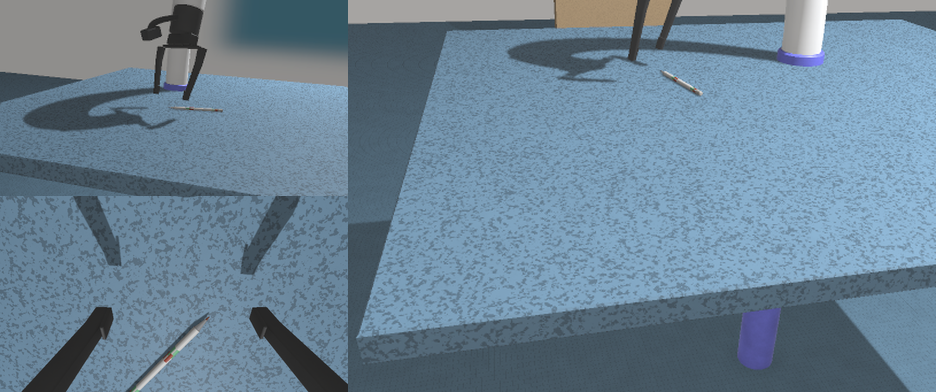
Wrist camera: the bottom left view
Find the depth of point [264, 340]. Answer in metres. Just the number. 0.196
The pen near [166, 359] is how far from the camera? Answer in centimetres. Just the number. 19.9
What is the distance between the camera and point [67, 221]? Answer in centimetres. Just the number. 16.7
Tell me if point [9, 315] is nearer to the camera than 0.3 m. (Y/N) Y
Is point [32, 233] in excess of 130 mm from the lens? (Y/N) Y
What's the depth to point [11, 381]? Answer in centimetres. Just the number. 22.5
